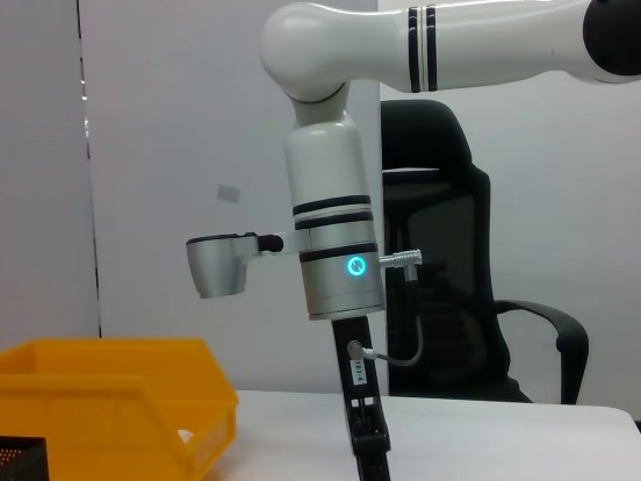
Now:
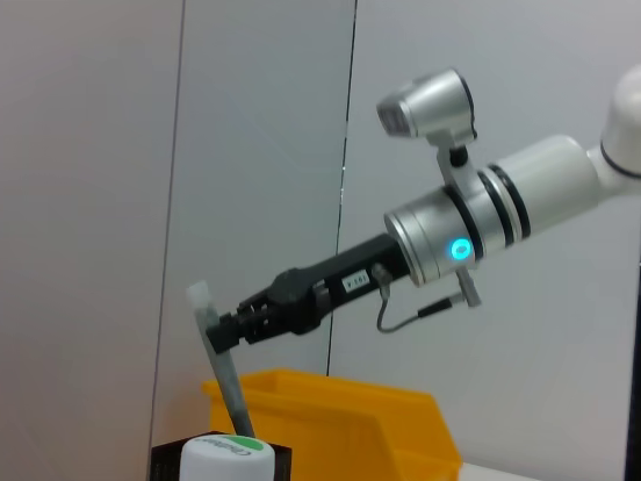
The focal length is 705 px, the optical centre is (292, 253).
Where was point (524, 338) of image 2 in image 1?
[287, 263]
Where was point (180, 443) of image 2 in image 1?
out of view
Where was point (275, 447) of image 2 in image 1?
[24, 443]
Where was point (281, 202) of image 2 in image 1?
[12, 155]
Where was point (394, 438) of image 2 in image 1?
[168, 390]
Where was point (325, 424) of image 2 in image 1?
[89, 397]
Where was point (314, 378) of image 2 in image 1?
[76, 344]
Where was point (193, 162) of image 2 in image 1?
out of view
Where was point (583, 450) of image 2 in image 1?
hidden
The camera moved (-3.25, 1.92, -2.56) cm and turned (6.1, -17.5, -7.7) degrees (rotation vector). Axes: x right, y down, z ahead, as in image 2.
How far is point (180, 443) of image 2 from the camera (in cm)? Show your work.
Match in image 1: out of view, so can't triangulate
Estimated depth: about 49.3 cm
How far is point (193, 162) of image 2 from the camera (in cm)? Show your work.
Match in image 1: out of view, so can't triangulate
Estimated depth: about 72.4 cm
